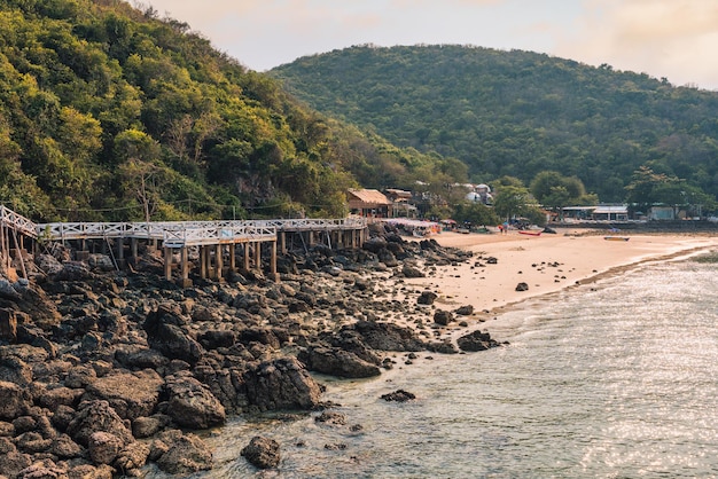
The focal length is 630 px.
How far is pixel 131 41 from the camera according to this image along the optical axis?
6694 cm

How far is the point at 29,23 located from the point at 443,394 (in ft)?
183

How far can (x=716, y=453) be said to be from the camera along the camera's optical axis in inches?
637

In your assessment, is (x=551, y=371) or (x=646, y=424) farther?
(x=551, y=371)

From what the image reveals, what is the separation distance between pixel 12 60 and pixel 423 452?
166 ft

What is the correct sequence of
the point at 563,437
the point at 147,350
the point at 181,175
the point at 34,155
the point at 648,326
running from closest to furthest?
the point at 563,437
the point at 147,350
the point at 648,326
the point at 34,155
the point at 181,175

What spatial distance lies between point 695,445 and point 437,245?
4382 cm

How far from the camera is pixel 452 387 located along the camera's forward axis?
2056 cm

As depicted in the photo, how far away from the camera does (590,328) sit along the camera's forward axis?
29078 mm

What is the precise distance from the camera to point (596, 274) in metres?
47.9

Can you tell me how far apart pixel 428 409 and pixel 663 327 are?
16.4 meters

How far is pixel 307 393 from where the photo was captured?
18.5 metres

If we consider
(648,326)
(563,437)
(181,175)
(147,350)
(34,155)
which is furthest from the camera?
(181,175)

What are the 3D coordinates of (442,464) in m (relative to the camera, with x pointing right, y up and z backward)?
(2.04, -5.53, -15.44)

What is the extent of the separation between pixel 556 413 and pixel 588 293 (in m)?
21.8

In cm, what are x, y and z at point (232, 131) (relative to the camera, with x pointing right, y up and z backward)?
(-1183, 1011, -5875)

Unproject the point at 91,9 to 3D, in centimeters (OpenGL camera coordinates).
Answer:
(-2959, 2541, -6956)

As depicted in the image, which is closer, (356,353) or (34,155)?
(356,353)

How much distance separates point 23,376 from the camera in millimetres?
17469

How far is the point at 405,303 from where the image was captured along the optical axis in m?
33.7

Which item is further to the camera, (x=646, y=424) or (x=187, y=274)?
(x=187, y=274)

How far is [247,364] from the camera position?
2031cm

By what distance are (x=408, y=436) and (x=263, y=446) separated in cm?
401
